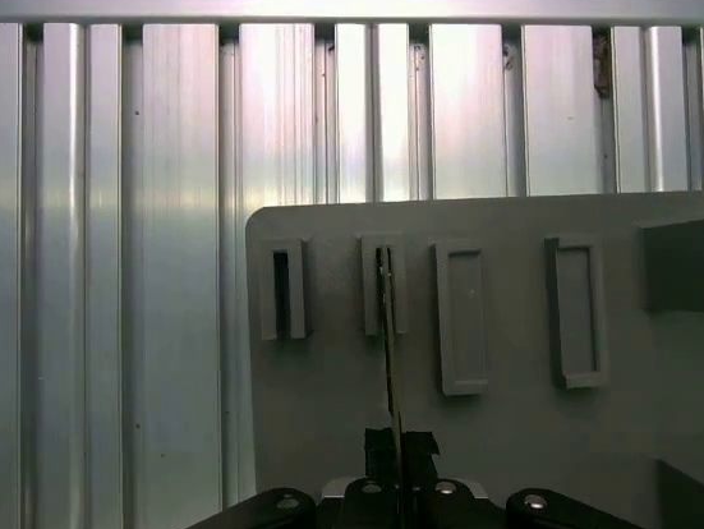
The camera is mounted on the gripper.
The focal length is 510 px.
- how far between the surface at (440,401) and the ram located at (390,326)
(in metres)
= 0.049
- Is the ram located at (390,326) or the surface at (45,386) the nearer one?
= ram located at (390,326)
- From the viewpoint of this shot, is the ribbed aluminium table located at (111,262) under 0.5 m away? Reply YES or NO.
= YES
